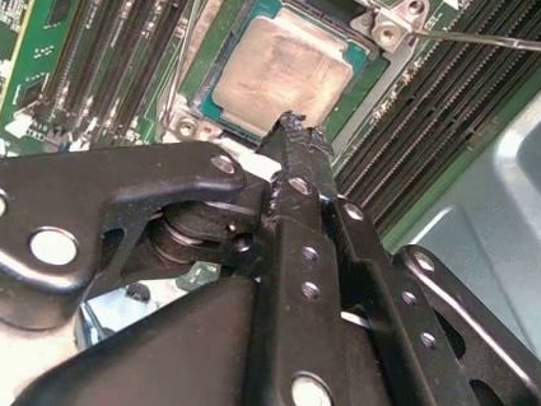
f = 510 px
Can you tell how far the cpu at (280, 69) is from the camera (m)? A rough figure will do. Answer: 0.18 m
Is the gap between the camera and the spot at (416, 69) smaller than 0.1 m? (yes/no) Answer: No
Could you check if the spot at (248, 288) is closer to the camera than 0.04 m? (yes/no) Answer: No
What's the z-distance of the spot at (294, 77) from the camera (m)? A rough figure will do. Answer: 0.19 m
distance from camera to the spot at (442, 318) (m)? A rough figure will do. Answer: 0.11 m
